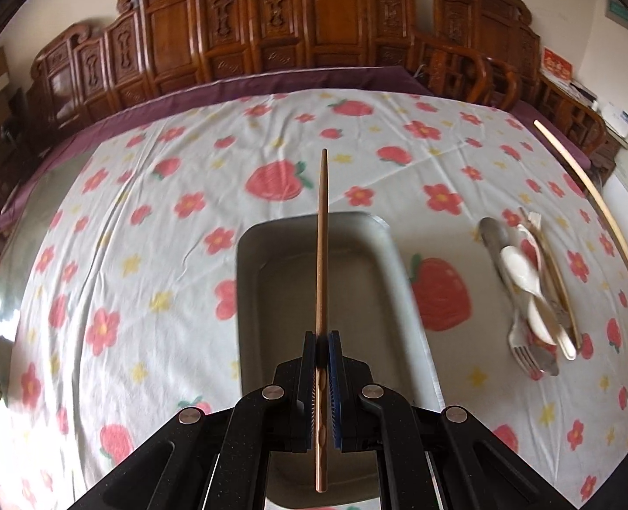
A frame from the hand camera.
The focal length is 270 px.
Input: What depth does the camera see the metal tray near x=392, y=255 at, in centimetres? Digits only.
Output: 20
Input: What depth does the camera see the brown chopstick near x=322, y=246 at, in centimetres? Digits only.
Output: 15
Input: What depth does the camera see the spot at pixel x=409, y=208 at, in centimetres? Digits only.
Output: 30
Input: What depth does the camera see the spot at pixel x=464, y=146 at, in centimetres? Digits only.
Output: 39
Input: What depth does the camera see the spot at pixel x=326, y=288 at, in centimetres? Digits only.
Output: 14
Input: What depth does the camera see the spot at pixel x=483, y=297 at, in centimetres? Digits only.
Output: 23
